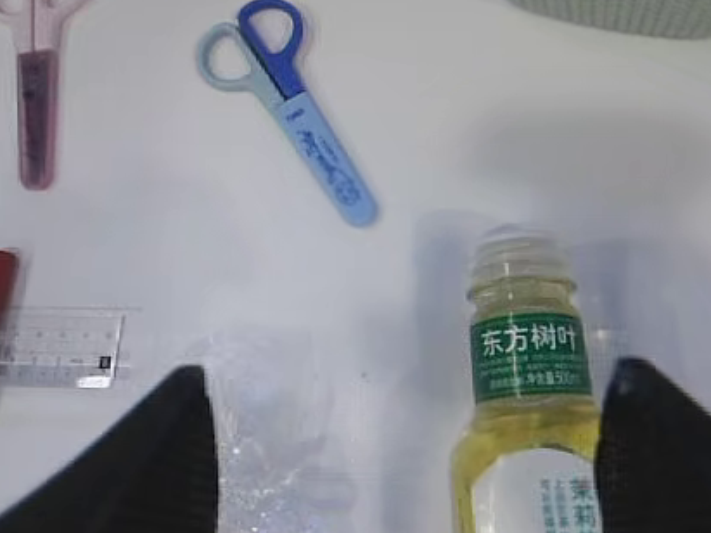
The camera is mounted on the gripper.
Prompt: Point [313, 455] closer than 5 inches to the lens? True or false?
Response: false

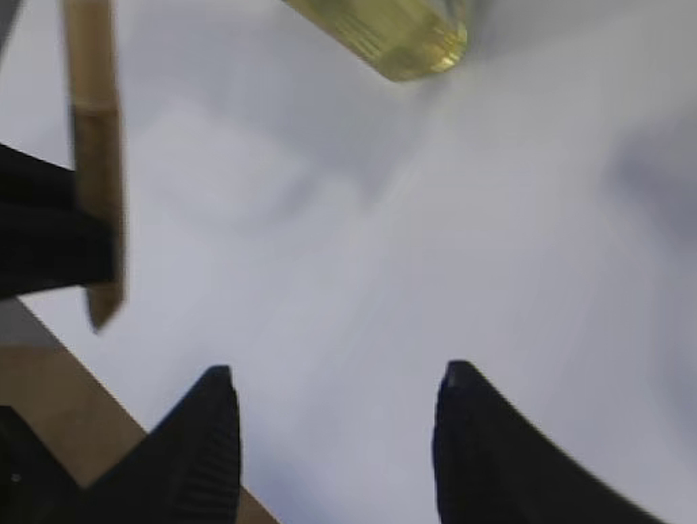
Prompt: Point [288, 98] closer than 9 inches to the lens? True or false?
Response: false

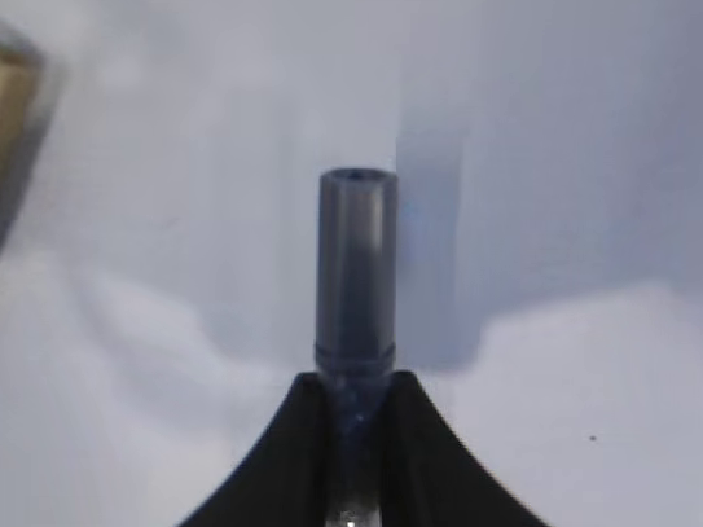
Prompt: The silver glue near [355, 267] closer than 1.8 inches to the lens? True or false?
Response: false

